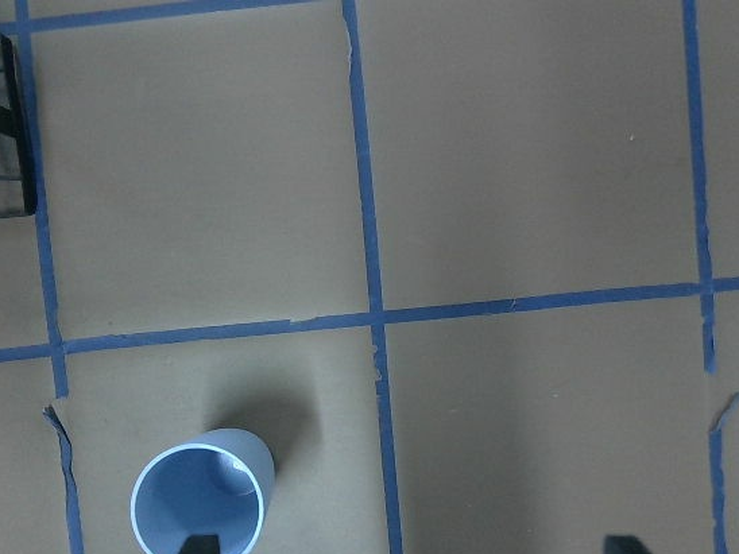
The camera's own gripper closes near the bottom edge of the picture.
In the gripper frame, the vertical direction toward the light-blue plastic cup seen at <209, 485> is down.
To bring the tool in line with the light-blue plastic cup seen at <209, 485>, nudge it left.
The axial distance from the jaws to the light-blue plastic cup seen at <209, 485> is 11.7in.
